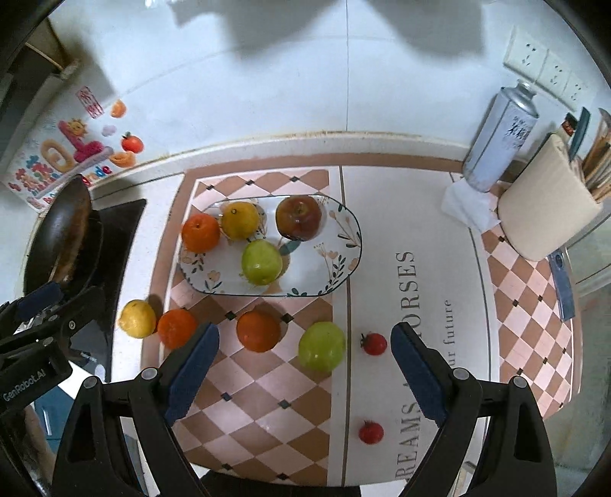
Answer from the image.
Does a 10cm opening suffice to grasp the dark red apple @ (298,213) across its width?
Yes
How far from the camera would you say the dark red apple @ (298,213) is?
About 30.5cm
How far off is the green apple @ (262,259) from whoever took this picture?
About 29.2cm
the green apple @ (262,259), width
About 5.3cm
